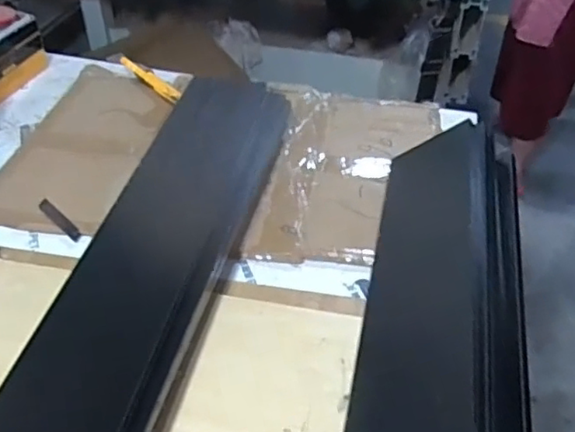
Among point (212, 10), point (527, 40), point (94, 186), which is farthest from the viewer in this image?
point (212, 10)

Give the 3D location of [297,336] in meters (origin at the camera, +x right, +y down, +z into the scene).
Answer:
(0.010, 0.129, 0.651)

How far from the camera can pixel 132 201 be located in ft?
2.374

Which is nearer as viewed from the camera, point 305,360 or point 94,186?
point 305,360

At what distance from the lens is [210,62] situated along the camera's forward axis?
7.417 feet

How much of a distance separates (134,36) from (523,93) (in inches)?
51.64

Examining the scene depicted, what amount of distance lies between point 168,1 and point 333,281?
5.534ft

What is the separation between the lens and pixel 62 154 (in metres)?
0.921

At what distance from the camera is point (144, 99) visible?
103.5 centimetres

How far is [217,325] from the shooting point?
657 millimetres

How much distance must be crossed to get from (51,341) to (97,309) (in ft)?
0.167

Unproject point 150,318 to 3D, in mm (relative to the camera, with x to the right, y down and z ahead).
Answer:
(-133, 100, 592)

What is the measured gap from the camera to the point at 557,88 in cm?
191.4

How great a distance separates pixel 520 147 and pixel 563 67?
0.355 metres

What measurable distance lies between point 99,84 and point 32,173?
0.850 feet

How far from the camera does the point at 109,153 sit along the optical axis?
935mm

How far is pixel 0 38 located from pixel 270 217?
1.958 feet

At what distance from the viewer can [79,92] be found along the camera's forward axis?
105.9 centimetres

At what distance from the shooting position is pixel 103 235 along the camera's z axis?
67.9 cm

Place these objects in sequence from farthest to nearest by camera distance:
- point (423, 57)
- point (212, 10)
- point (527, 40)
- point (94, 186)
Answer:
point (212, 10) > point (527, 40) > point (423, 57) > point (94, 186)

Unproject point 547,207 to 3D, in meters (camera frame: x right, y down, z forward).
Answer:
(0.909, -0.029, 2.134)

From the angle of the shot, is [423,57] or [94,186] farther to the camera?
[423,57]

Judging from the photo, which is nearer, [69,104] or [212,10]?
[69,104]
